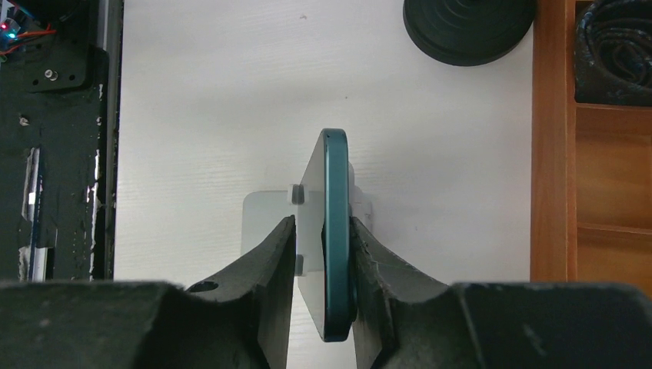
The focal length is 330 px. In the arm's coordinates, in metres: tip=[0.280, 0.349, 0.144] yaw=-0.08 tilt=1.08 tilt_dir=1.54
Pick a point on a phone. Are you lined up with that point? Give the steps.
Phone: pixel (322, 211)
Going straight down, the gripper lands at: (320, 222)
Gap right in the picture ≈ 0.005 m
Gap up in the picture ≈ 0.000 m
Picture right, in the arm's axes = (cos(yaw), sin(yaw)) = (cos(-0.08), sin(-0.08)) = (0.997, -0.080)
Picture up, in the arm's axes = (-sin(yaw), cos(yaw)) = (0.080, 0.997)
Move = gap right × picture right + gap up × picture up = 0.005 × (0.997, -0.080) + 0.000 × (0.080, 0.997) = (0.005, 0.000) m
Goal = tip + move = (0.280, 0.349) + (0.005, 0.000) = (0.285, 0.349) m
Distance to move = √(0.005² + 0.000²) = 0.005 m
Lined up (within 0.02 m)? 0.005 < 0.02, so yes
